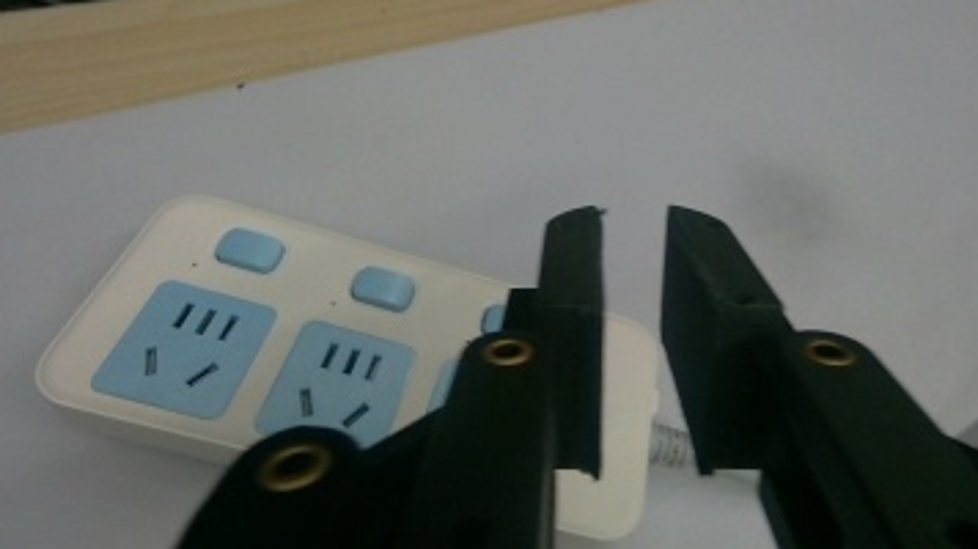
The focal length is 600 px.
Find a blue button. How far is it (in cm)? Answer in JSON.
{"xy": [251, 251], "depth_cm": 18.3}
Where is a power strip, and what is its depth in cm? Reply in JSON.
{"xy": [259, 325], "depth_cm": 17.2}
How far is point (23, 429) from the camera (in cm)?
17.0
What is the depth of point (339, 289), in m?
0.185
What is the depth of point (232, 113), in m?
0.248
